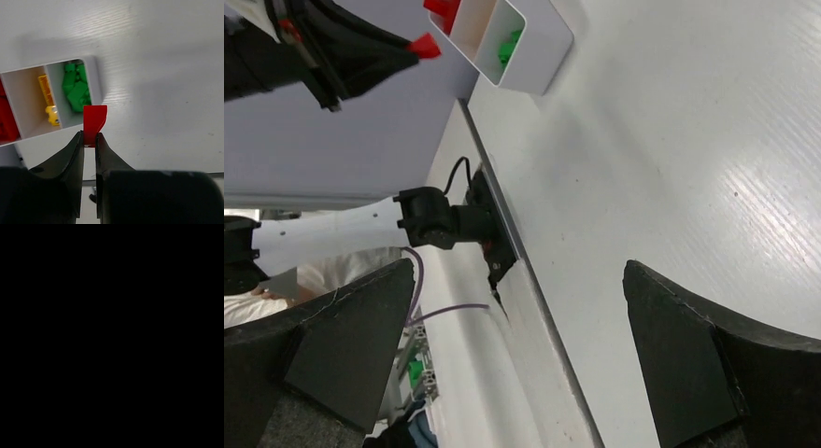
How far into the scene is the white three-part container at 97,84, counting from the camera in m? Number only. 0.303
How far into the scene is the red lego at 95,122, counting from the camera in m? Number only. 0.141
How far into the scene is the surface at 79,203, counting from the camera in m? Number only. 0.116
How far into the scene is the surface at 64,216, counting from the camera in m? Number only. 0.073
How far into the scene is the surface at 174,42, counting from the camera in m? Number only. 0.286
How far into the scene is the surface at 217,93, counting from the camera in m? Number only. 0.308
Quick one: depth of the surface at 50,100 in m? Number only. 0.296
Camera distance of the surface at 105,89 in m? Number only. 0.325
